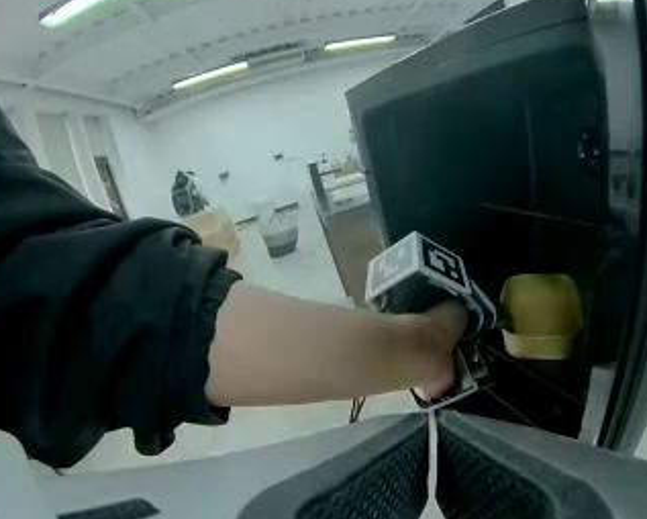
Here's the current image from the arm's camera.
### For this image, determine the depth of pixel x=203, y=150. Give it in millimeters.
5432 millimeters.

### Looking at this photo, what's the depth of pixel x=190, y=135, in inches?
210.2 inches.

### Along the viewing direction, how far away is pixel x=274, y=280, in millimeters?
2972 millimeters.

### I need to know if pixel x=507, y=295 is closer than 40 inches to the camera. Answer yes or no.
Yes.

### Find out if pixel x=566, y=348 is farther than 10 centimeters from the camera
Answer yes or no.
Yes.

